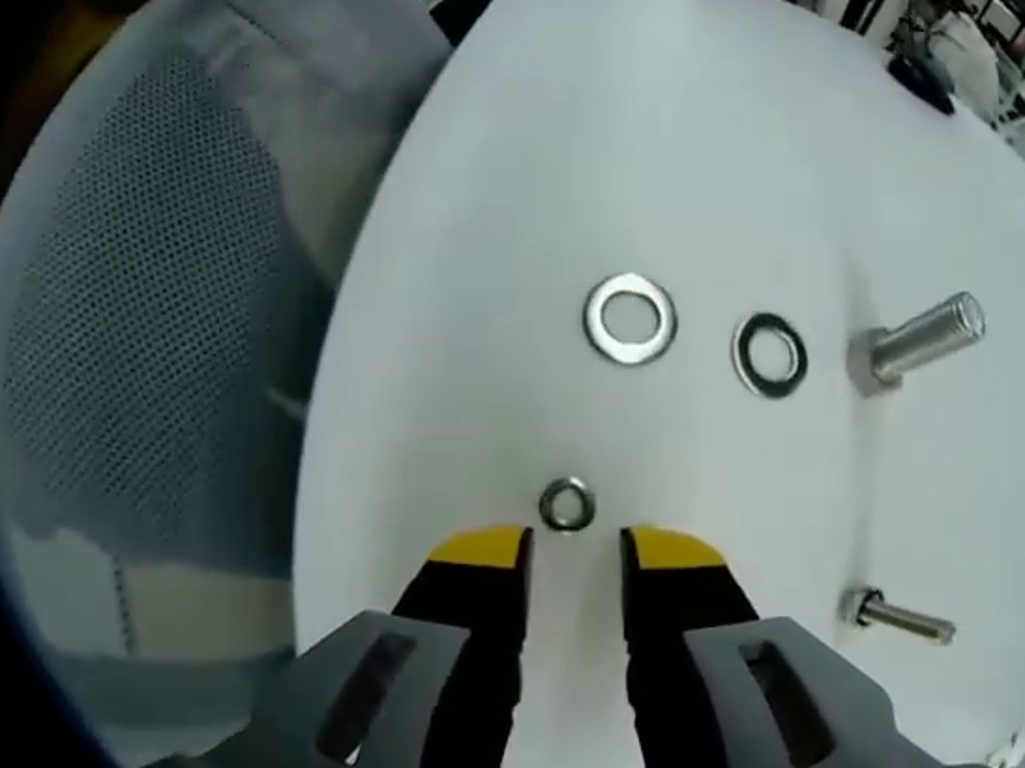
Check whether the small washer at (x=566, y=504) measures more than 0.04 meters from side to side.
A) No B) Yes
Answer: A
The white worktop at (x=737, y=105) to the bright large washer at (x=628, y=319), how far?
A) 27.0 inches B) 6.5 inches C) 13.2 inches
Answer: B
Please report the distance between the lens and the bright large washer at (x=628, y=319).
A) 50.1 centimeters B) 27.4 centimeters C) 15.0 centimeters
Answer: C
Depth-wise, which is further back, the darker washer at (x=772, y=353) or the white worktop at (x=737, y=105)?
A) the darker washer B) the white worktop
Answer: B
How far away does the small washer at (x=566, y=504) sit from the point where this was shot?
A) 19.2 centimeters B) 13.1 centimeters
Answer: B
